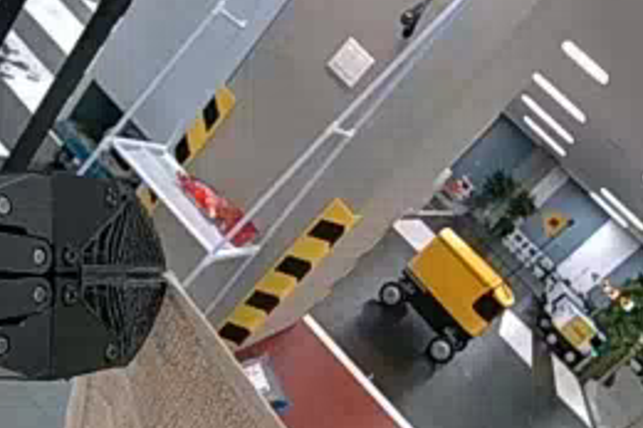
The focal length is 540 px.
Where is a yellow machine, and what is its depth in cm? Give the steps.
Pixel: (451, 285)
Endpoints: (414, 261), (478, 333)
Apparent span = √((478 - 414)² + (333 - 261)²) = 96 px
Actual span ≈ 68.6 cm
Distance from the camera = focal length × actual span / apparent span = 540 × 68.6 / 96 = 385.9 cm
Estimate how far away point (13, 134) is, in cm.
231.2
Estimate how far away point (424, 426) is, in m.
3.024
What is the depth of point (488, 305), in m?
3.759
